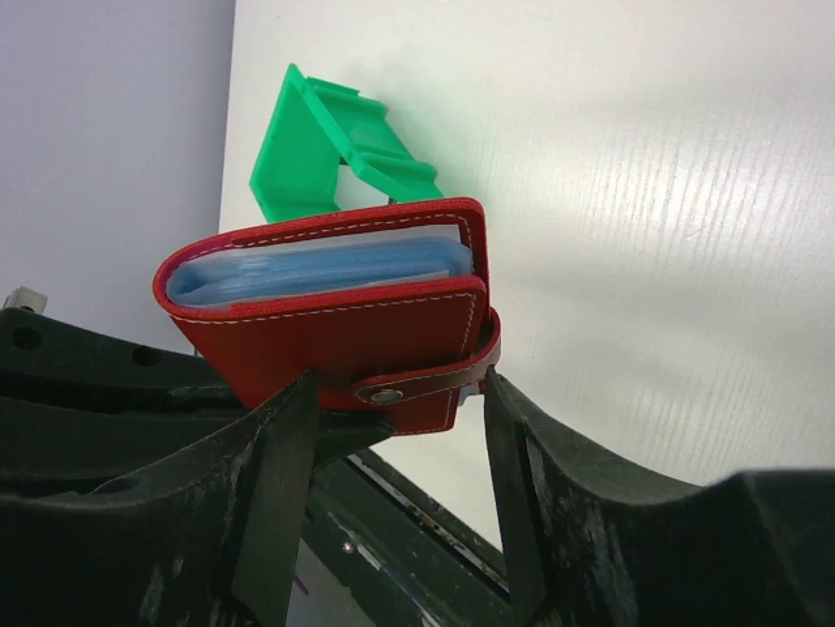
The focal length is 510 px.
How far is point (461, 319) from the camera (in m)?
0.12
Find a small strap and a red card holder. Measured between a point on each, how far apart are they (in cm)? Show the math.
Small strap: at (405, 385), depth: about 15.3 cm
Red card holder: at (395, 349), depth: about 13.7 cm
Offset in the image plane: about 1.2 cm
Depth offset = 15.3 - 13.7 = 1.6 cm
Distance = sqrt(offset in the image plane^2 + depth offset^2) = sqrt(1.2^2 + 1.6^2) = 2.0 cm
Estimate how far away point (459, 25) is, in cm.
37.3
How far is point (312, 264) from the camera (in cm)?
11.6
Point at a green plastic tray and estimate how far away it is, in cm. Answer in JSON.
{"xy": [322, 124], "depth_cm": 36.9}
